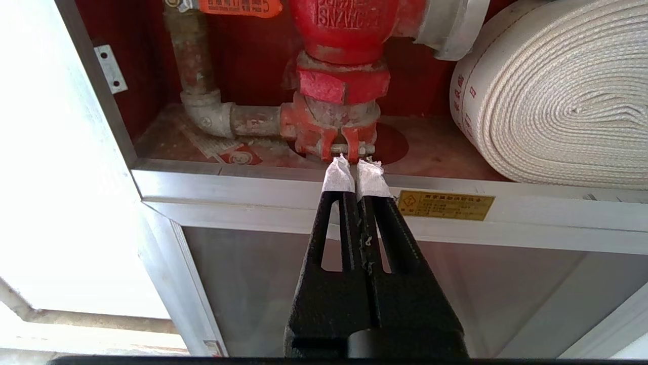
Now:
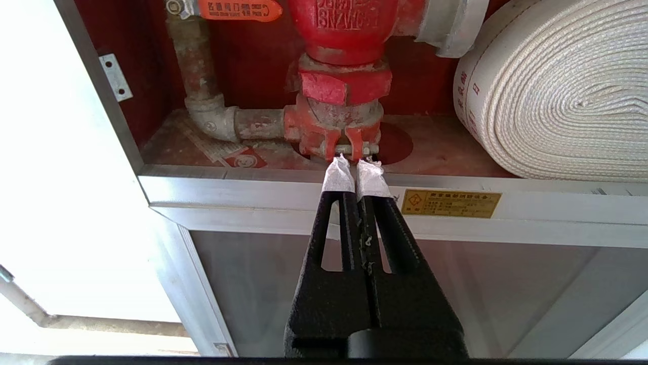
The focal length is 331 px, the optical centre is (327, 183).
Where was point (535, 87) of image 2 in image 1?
[531, 92]
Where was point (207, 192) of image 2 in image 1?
[201, 188]
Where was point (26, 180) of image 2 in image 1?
[14, 171]
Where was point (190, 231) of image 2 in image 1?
[183, 227]
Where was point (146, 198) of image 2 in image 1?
[138, 193]
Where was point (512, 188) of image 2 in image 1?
[505, 191]
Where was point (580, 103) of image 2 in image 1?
[574, 110]
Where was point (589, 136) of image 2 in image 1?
[582, 142]
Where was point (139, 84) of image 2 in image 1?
[135, 77]
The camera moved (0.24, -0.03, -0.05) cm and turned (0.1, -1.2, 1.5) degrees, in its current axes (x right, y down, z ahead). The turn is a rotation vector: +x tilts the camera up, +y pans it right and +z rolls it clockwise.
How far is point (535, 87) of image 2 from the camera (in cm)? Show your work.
Same point in image 1: (531, 92)
Lens distortion: small
With the camera's turn undone = (531, 92) rotated by (-0.1, 1.2, -1.5) degrees = (538, 86)
Shift in x = 538 - 535 = 3 px, too small to triangulate
Depth by eye: about 28.7 cm
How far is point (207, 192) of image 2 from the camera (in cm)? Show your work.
Same point in image 1: (201, 188)
Lens distortion: small
With the camera's turn undone = (201, 188) rotated by (-0.1, 1.2, -1.5) degrees = (209, 192)
Shift in x = 209 - 207 = 2 px, too small to triangulate
Depth by eye: about 33.2 cm
